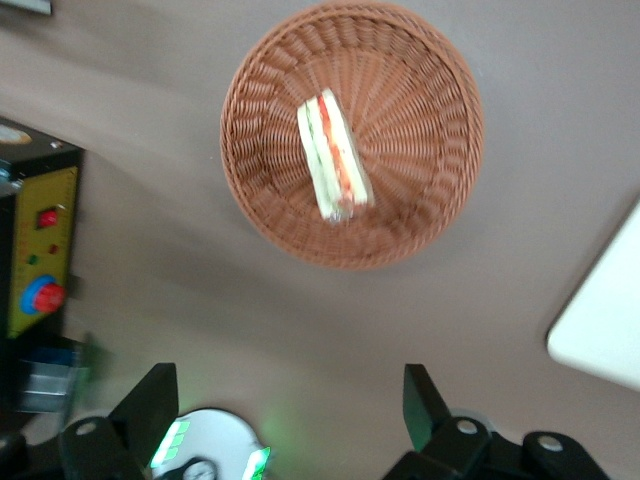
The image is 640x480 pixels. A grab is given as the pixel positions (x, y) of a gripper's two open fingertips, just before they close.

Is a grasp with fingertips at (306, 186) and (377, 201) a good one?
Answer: Yes

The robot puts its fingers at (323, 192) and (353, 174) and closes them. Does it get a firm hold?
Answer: No

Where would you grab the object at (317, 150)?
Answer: [[312, 200], [366, 165]]

